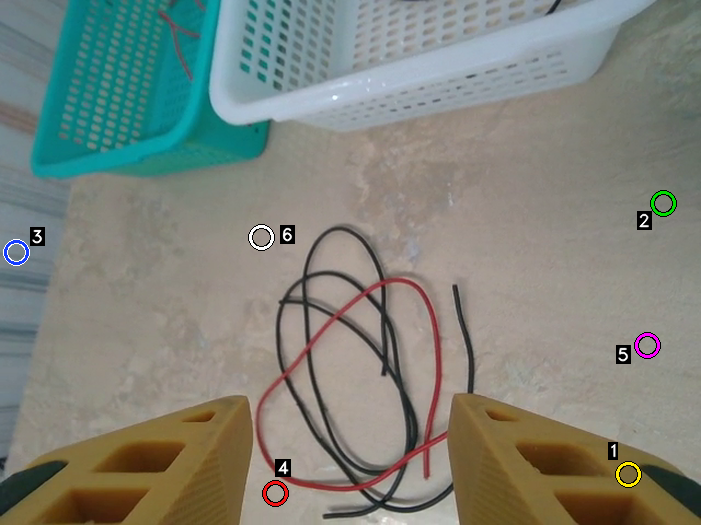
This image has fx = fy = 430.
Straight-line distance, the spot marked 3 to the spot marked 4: 54 cm.
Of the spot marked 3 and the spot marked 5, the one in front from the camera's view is the spot marked 5.
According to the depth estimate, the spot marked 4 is 33 cm from the camera.
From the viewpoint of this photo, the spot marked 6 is 39 cm away.
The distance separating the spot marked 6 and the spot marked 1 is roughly 35 cm.
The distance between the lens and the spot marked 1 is 6 cm.
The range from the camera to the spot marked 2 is 23 cm.
